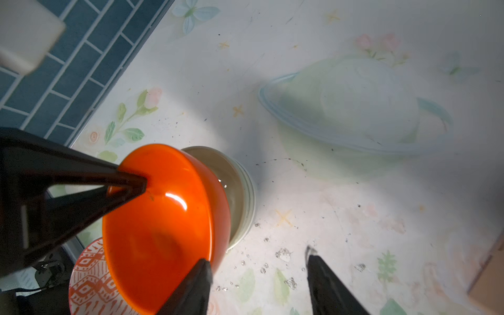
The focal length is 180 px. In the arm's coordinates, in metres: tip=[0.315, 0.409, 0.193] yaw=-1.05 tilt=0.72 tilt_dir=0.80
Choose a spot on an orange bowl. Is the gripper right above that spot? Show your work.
Orange bowl: at (163, 218)
Where the gripper would land: (282, 226)
Gap right in the image ≈ -0.101 m
Gap up in the image ≈ 0.017 m
Image right, in the arm's axes = (cos(yaw), sin(yaw)) = (cos(-1.05), sin(-1.05)) = (0.498, -0.867)
Image up, in the arm's axes = (-sin(yaw), cos(yaw)) = (0.867, 0.498)
Move = gap right · image right + gap up · image up = -0.101 · (0.498, -0.867) + 0.017 · (0.867, 0.498) = (-0.036, 0.096) m
Goal = tip + move = (0.315, 0.409) + (-0.036, 0.096) = (0.279, 0.505) m
Length of the move = √((-0.036)² + 0.096²) = 0.103 m
Lined up (within 0.02 m)? 0.103 ≥ 0.02, so no
